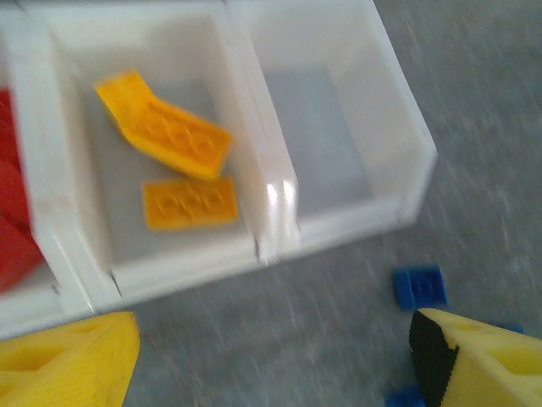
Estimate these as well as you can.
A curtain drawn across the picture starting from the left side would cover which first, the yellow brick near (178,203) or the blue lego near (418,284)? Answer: The yellow brick
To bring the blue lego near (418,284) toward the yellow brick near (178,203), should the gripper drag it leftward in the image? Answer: Yes
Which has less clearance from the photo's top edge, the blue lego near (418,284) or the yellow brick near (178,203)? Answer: The yellow brick
